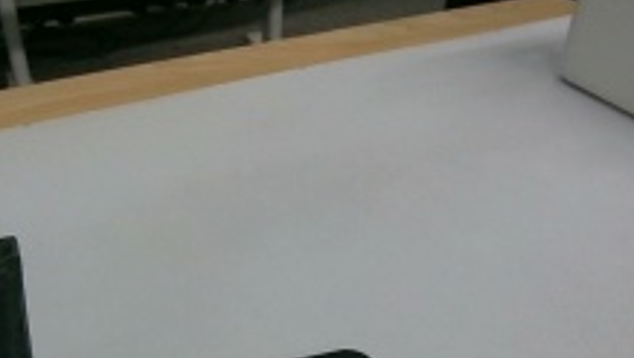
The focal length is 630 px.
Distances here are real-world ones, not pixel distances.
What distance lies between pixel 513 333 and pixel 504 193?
108mm

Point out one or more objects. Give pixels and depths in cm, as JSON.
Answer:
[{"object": "wooden edge strip", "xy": [103, 82], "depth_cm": 46.9}]

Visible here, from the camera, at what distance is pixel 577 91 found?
47.7 centimetres

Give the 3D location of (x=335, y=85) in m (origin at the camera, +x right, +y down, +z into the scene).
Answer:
(0.012, -0.064, 0.452)

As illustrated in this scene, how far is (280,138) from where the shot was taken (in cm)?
38.5

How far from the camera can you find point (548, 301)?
11.24 inches

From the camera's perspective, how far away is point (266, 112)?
0.413m

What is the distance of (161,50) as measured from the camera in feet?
6.504

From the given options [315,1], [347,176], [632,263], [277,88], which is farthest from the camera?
[315,1]

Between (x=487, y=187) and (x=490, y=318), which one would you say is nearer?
(x=490, y=318)

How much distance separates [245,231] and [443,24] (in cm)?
38.4

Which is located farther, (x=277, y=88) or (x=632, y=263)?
(x=277, y=88)

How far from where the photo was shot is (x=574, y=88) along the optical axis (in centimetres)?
48.0

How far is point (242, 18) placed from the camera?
2.260 metres

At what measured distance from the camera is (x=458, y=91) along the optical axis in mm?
462

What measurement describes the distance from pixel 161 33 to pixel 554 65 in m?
1.766

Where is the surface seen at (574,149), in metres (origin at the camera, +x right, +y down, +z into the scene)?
(0.159, -0.017, 0.405)

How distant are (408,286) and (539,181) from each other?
129mm
